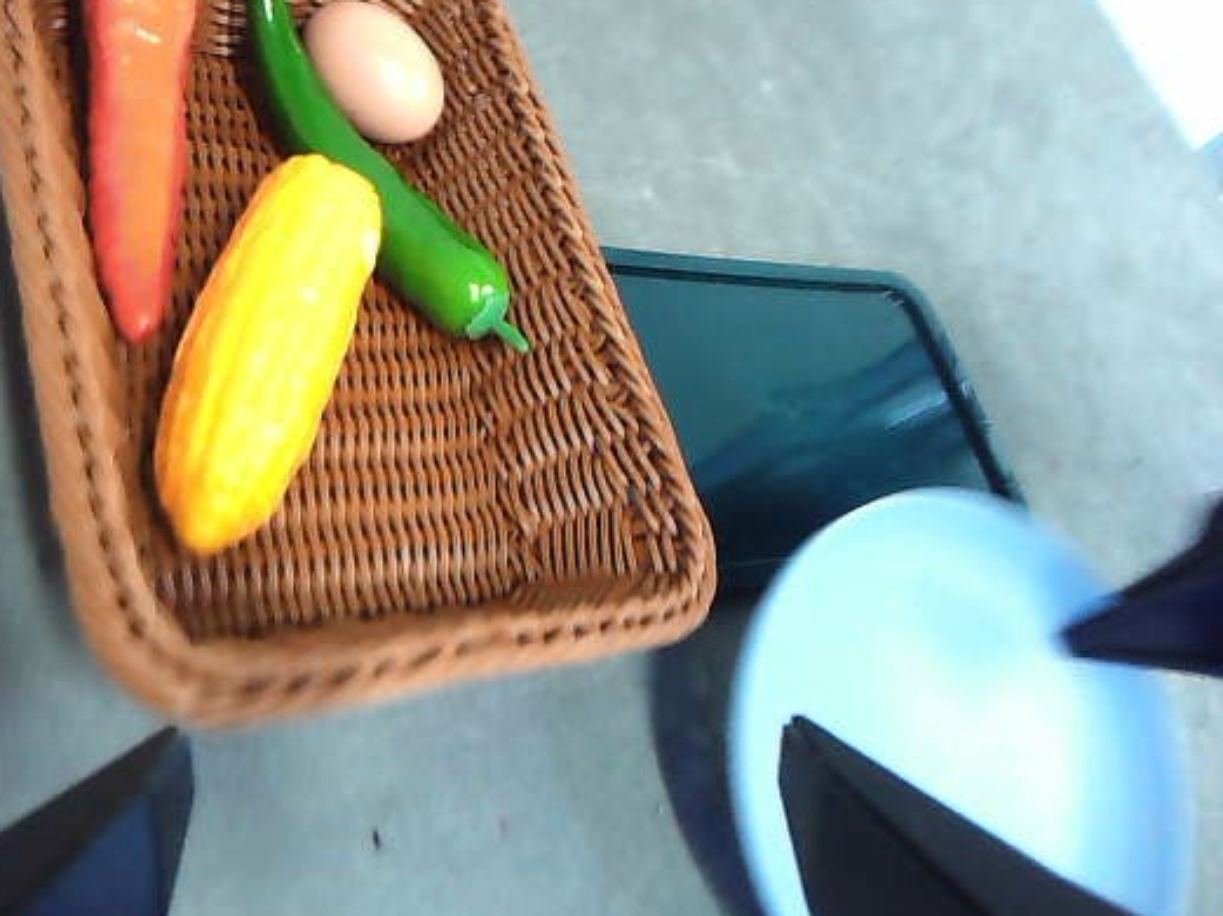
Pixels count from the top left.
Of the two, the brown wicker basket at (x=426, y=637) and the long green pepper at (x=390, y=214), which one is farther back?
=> the long green pepper
